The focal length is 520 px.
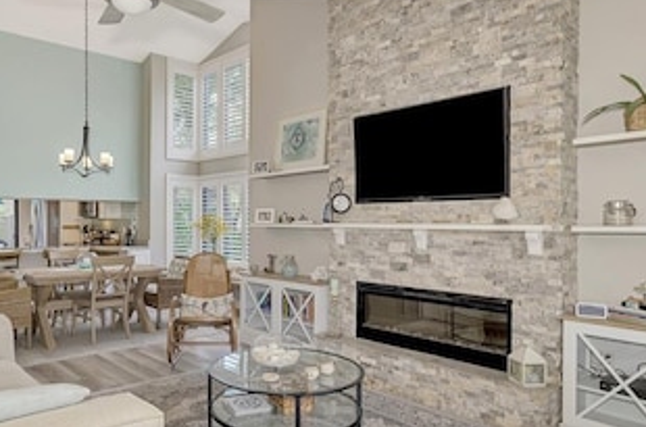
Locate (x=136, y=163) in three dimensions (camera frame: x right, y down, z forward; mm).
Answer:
(-2974, -786, 7826)

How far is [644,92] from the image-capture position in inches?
131

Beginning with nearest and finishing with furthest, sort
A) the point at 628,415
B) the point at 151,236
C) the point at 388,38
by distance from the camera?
the point at 628,415
the point at 388,38
the point at 151,236

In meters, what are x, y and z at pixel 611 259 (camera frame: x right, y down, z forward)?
(1.68, 0.28, 3.52)

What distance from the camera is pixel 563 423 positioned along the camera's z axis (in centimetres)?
339

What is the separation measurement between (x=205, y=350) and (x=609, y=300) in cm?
329

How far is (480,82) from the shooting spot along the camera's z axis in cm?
381

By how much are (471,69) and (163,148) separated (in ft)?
17.4

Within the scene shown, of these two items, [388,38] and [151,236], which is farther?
[151,236]

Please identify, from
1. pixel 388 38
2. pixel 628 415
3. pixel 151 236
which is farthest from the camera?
pixel 151 236

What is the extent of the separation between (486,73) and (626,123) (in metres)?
0.89

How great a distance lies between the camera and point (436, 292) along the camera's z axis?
4.03 metres

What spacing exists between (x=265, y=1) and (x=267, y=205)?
2.16 meters

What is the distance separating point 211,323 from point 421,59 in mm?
2821

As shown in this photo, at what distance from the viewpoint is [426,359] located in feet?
12.8

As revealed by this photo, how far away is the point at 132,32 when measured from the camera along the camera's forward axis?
6866 millimetres

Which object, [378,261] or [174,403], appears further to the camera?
[378,261]

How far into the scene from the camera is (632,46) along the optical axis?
344 cm

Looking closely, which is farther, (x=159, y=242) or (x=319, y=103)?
(x=159, y=242)

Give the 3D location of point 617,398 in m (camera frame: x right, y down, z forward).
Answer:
(1.57, 1.02, 3.22)

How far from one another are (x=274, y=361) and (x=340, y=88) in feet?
8.49

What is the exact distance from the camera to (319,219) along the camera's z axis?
196 inches

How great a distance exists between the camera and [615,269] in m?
3.51
